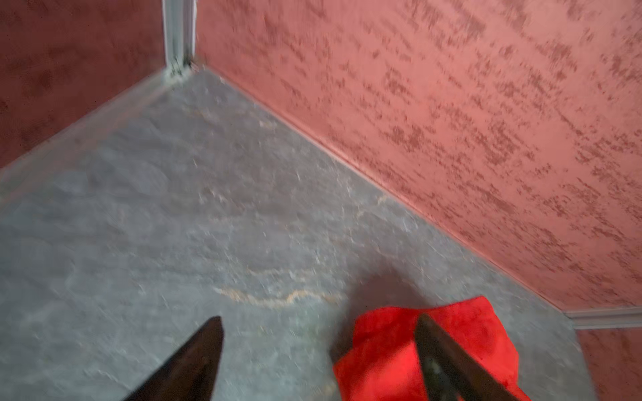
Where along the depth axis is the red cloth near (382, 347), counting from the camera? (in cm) I'd say 25.5cm.
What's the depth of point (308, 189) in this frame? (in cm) 40.7cm or so.
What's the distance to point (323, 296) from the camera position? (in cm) Roughly 33.4cm from the viewpoint.
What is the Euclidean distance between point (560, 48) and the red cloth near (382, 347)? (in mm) 398mm
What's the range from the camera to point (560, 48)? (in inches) Point (560, 48) sits about 10.8in away.
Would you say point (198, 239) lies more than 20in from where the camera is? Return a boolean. false
